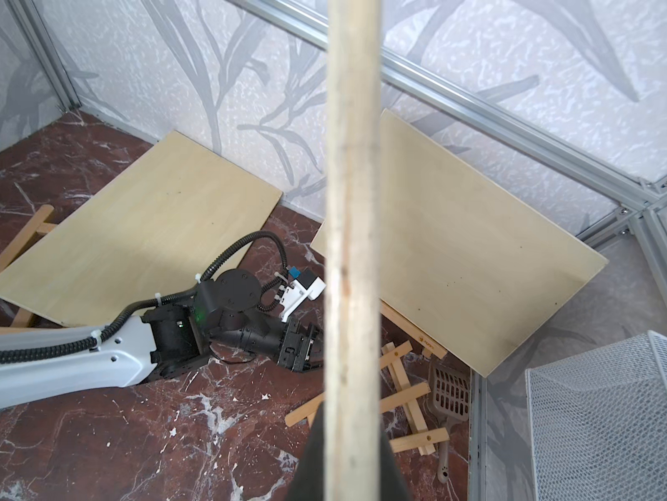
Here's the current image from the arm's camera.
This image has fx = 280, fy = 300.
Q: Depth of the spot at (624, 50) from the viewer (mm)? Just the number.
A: 352
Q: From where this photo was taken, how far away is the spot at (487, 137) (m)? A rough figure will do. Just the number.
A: 0.49
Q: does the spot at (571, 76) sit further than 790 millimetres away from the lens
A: No.
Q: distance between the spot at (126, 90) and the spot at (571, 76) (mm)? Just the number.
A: 887
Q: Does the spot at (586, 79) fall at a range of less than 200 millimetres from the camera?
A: No.
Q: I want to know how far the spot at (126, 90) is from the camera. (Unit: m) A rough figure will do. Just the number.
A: 0.68
